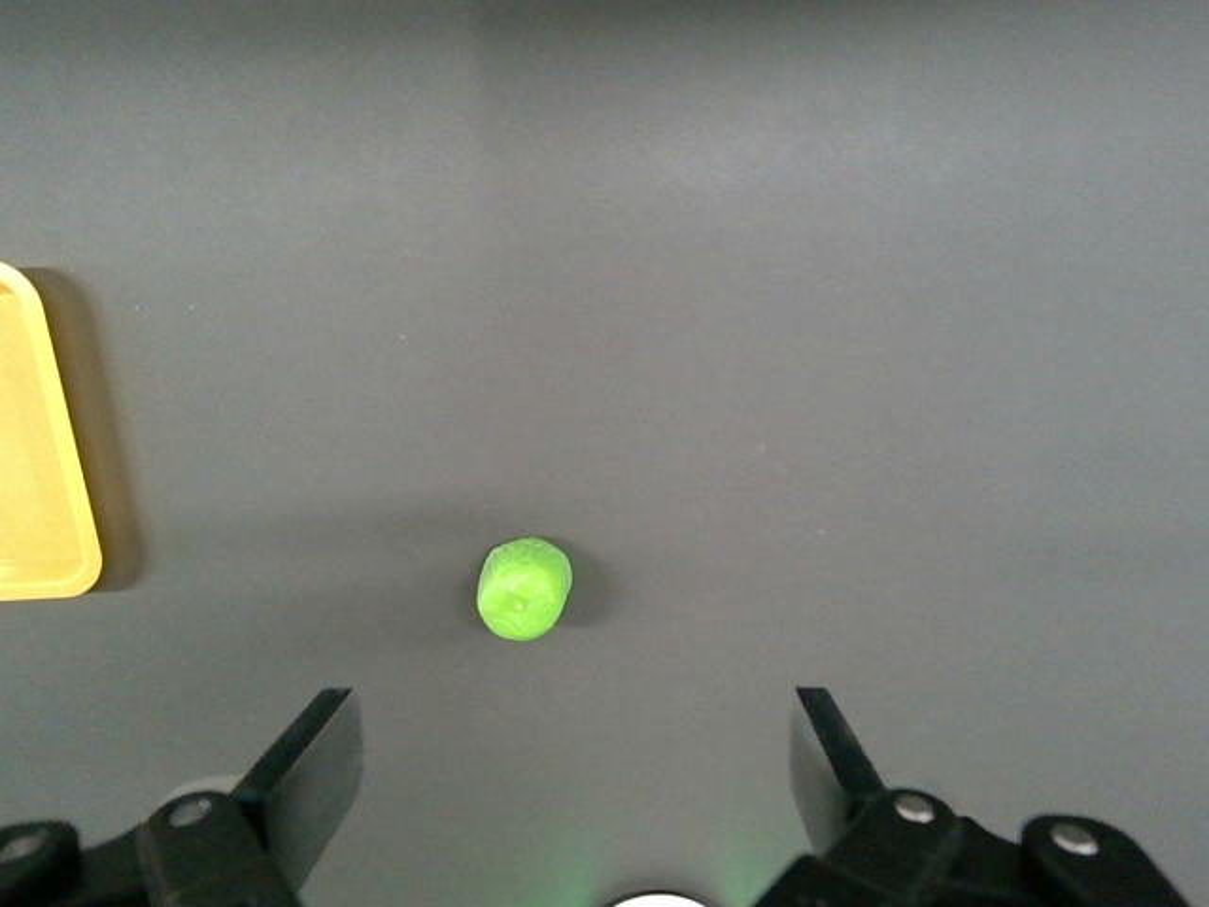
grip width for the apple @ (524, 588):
7 centimeters
